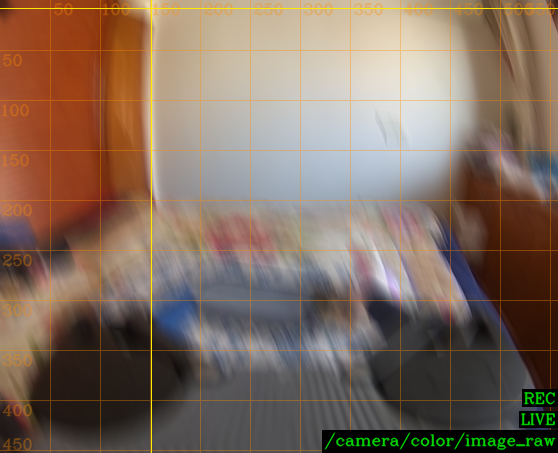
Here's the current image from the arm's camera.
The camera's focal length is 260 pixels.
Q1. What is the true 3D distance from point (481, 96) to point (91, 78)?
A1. 237.2 centimetres

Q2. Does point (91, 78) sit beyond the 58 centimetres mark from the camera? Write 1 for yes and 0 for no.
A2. 1

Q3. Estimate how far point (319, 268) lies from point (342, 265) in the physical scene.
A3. 9.3 centimetres

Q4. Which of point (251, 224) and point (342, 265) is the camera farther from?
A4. Point (251, 224)

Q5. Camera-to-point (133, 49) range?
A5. 145.5 centimetres

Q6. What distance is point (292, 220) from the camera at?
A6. 105.3 centimetres

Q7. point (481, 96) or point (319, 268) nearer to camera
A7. Point (319, 268)

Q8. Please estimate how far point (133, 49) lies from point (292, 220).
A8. 192.7 centimetres

